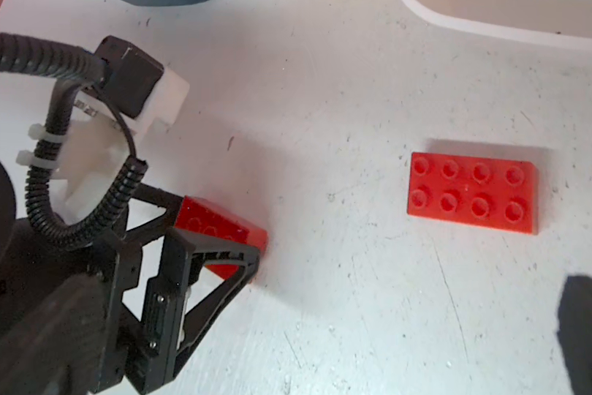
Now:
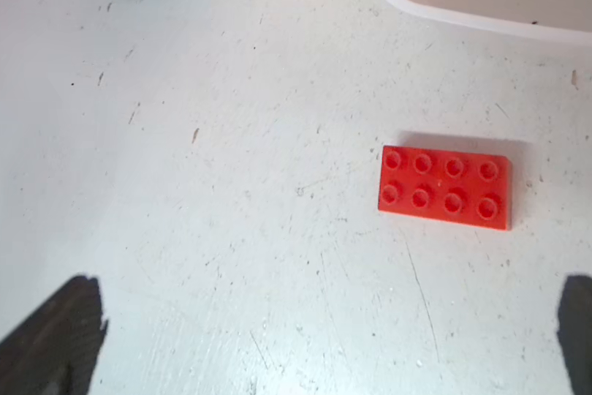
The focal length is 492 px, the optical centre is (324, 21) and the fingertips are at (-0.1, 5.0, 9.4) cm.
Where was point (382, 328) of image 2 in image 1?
[412, 329]
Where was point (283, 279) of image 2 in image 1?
[316, 282]
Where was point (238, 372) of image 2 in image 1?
[273, 371]
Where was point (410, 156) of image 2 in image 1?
[437, 162]
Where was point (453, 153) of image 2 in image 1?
[479, 160]
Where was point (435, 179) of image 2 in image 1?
[463, 184]
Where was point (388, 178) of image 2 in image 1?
[416, 184]
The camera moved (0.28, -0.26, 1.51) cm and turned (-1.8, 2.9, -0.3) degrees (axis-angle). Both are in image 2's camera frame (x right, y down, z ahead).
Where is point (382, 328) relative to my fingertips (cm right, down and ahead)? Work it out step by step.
Same point in image 1: (412, 329)
Lens distortion: small
With the camera's turn undone = (412, 329) rotated by (1.8, -2.9, 0.3) degrees = (384, 306)
Disparity in y = 306 − 328 = -22 px
Pixels from centre = 306 − 21 = 285 px
Depth = (focal length × move down − pixels from centre × move ahead) ÷ disparity = (492 × (-0.26) − 285 × 1.51) ÷ (-22) = (-127.92 − 430.35) ÷ (-22) = -558.27 ÷ (-22) = 25.4 cm
Right of the camera ≈ 3.0 cm
Down from the camera ≈ 14.8 cm
Offset = (right, down, depth) − fingertips = (3.0, 14.8, 25.4) − (-0.1, 5.0, 9.4) = (3.1, 9.8, 16.0) cm
If I closed now, would that point be between the fingertips? no
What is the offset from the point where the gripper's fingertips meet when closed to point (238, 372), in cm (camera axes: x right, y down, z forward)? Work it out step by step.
Same point in image 1: (273, 371)
Lens distortion: small
With the camera's turn undone = (273, 371) rotated by (1.8, -2.9, 0.3) degrees = (247, 350)
Disparity in y = 350 − 372 = -22 px
Pixels from centre = 350 − 21 = 329 px
Depth = (focal length × move down − pixels from centre × move ahead) ÷ disparity = (492 × (-0.26) − 329 × 1.51) ÷ (-22) = (-127.92 − 496.79) ÷ (-22) = -624.71 ÷ (-22) = 28.4 cm
Right of the camera ≈ -4.9 cm
Down from the camera ≈ 19.0 cm
Offset = (right, down, depth) − fingertips = (-4.9, 19.0, 28.4) − (-0.1, 5.0, 9.4) = (-4.8, 14.0, 19.0) cm
If I closed now, would that point be between the fingertips? no
